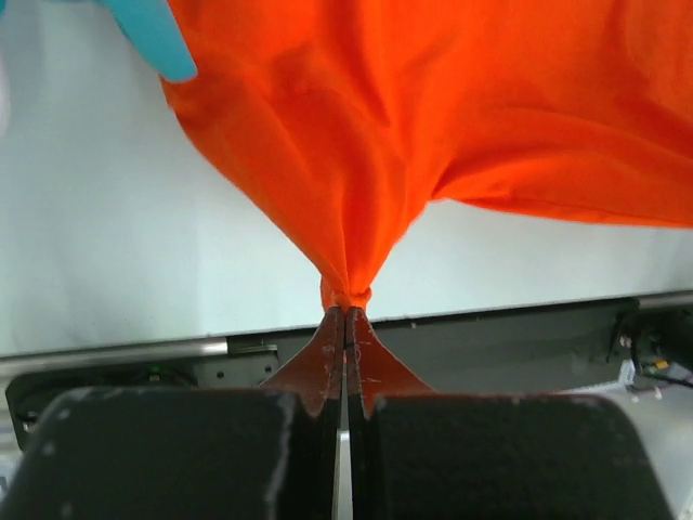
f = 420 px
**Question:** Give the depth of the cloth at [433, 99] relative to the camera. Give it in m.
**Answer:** 0.308 meters.

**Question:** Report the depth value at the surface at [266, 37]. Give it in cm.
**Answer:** 25.6 centimeters.

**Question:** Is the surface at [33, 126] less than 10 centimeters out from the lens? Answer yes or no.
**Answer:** No.

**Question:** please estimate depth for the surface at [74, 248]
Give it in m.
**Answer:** 0.291 meters.

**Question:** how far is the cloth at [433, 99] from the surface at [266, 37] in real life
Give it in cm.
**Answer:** 12.5 centimeters.

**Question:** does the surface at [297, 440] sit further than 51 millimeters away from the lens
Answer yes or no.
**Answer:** No.

